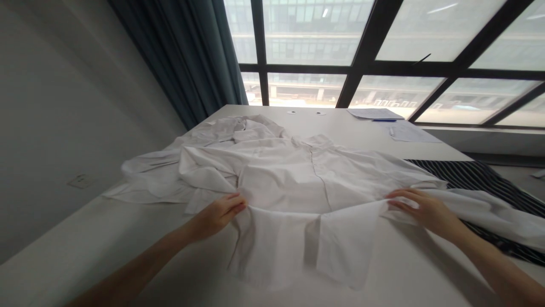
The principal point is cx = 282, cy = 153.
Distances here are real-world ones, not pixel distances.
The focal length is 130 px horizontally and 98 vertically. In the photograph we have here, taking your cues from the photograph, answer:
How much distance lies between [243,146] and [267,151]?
3.41 inches

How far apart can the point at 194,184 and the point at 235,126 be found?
38.7cm

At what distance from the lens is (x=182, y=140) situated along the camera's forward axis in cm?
56.0

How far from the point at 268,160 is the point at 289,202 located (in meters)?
0.169

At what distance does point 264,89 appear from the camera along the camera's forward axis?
128.3 centimetres

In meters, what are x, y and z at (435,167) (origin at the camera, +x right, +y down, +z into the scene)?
(0.510, 0.063, 0.445)

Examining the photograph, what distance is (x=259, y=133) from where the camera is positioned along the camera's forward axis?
1.828 feet

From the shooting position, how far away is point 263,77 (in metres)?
1.194

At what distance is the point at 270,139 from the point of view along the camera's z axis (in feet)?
1.640

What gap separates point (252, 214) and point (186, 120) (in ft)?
5.043

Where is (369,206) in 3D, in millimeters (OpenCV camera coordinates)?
(180, 148, 279)

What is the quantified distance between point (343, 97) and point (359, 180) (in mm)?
1265

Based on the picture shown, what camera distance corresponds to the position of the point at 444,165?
1.476ft

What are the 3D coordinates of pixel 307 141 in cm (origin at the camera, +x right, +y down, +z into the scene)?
(10.6, -6.5, 57.6)

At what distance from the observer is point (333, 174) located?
1.393 ft

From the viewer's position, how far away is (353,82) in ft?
3.870

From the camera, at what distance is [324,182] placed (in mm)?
342

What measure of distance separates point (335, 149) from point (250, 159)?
0.343m
